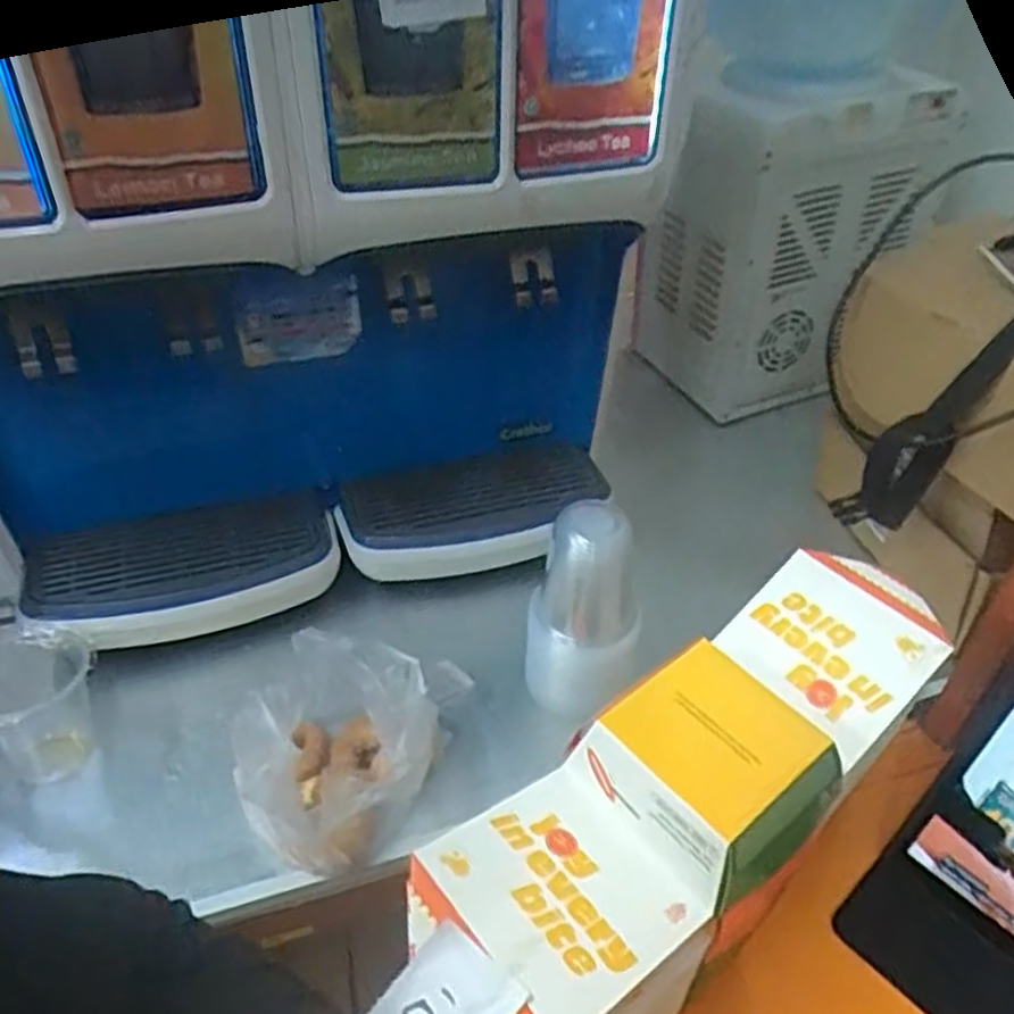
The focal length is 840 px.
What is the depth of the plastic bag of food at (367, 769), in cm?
61.7
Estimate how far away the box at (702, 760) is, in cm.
44.9
